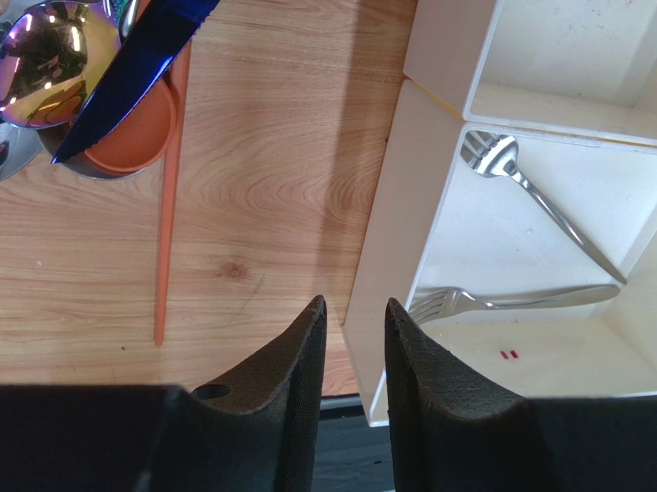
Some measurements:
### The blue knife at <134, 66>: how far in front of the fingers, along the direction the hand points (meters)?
The blue knife at <134, 66> is 0.082m ahead.

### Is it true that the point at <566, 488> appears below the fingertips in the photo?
Yes.

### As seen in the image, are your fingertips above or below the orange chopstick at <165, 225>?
In the image, the fingertips are below the orange chopstick at <165, 225>.

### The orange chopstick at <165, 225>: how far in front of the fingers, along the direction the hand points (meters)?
The orange chopstick at <165, 225> is 0.073m ahead.

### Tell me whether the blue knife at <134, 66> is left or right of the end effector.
Left.

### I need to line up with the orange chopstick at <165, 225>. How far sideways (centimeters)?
9.8cm to the left to line up with the orange chopstick at <165, 225>.

